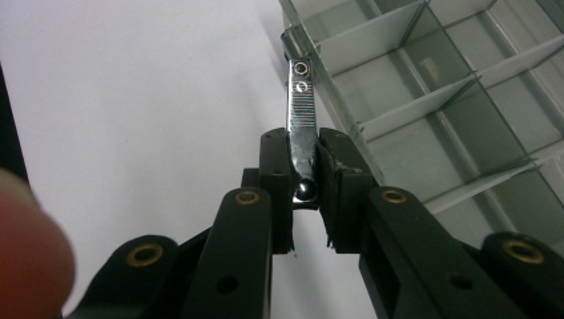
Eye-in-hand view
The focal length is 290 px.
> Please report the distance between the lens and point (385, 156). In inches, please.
about 6.8in
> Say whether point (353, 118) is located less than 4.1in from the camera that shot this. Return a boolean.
false
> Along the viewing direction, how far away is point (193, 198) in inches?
about 6.9in
